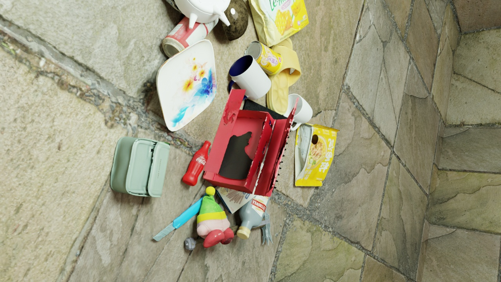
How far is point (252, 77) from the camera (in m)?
0.957
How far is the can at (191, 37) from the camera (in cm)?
84.9
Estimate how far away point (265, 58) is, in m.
1.015
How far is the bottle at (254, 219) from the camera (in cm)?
101.3
